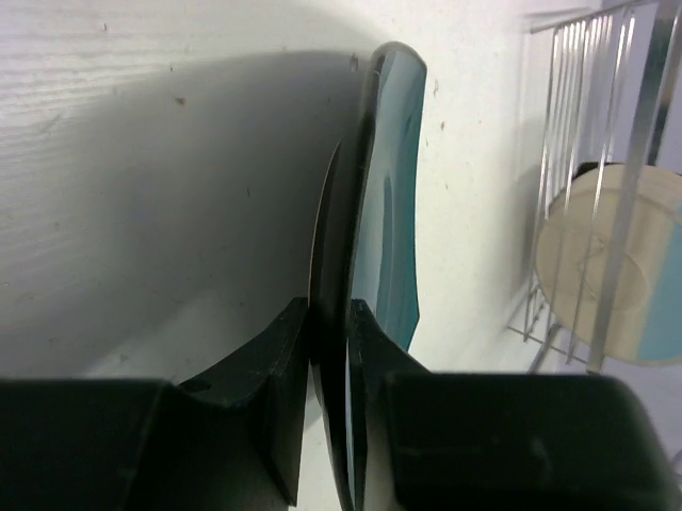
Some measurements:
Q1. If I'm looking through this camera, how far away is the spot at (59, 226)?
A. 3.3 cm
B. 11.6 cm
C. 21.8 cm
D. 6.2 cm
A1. B

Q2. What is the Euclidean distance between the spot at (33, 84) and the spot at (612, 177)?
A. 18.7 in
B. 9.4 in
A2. A

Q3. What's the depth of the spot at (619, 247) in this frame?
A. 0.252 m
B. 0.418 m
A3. B

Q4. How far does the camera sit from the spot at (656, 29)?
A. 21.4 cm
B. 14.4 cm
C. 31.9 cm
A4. C

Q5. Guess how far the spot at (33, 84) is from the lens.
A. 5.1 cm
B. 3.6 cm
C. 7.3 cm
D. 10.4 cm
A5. D

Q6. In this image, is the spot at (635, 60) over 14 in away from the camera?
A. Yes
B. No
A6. A

